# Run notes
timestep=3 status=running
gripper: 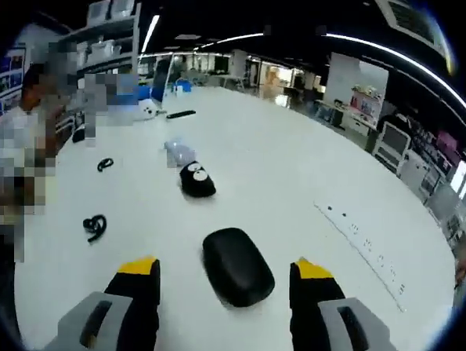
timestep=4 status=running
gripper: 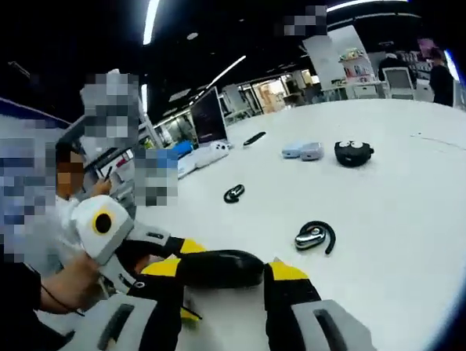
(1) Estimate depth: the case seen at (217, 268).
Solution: 10.8 cm.
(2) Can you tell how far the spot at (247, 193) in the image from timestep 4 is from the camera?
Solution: 29.2 cm or so.
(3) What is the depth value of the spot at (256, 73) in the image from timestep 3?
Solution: Approximately 520.7 cm.
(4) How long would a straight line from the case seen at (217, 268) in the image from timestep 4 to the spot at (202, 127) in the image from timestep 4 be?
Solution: About 78.6 cm apart.
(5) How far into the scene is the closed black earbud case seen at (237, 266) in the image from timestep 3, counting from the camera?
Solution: The closed black earbud case seen at (237, 266) in the image from timestep 3 sits about 14.3 cm away.
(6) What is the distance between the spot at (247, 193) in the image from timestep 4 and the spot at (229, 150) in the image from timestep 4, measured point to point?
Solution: My estimate is 37.1 cm.
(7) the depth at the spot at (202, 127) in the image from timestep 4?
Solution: That's 81.3 cm.
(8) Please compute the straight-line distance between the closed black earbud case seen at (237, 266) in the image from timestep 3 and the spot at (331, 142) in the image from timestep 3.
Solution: My estimate is 61.5 cm.
